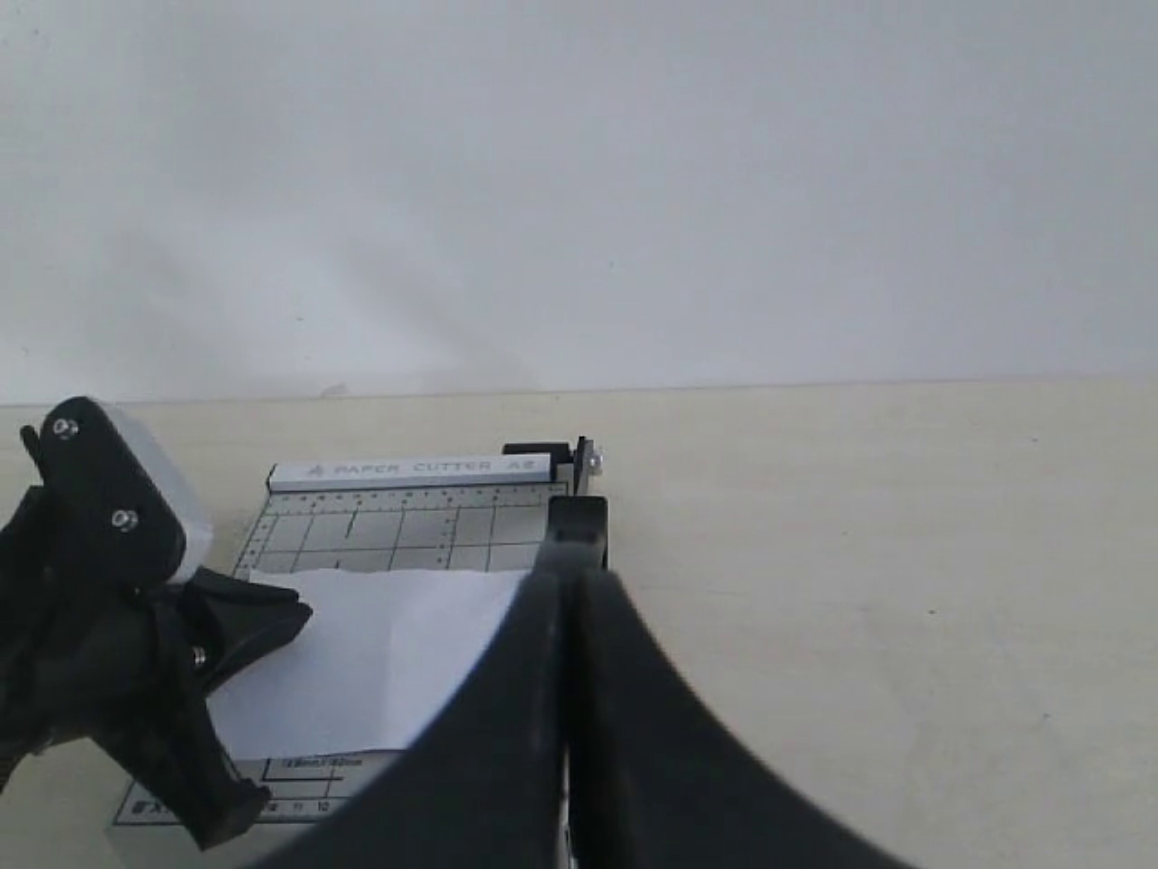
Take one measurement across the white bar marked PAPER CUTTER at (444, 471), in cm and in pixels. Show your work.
Physical span ≈ 16.1 cm
Edge pixels: (268, 478), (550, 468)
Span in pixels = sqrt((550 - 268)^2 + (478 - 468)^2) = 282 px
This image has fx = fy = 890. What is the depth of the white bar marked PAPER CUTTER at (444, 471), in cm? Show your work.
Depth = focal length * physical span / span in pixels = 890 * 16.1 / 282 = 50.8 cm
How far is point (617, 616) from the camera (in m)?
0.103
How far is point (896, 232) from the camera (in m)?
0.575
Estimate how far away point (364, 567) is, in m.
0.458
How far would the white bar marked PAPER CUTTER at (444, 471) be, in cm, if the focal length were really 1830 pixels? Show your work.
Depth = focal length * physical span / span in pixels = 1830 * 16.1 / 282 = 104.5 cm
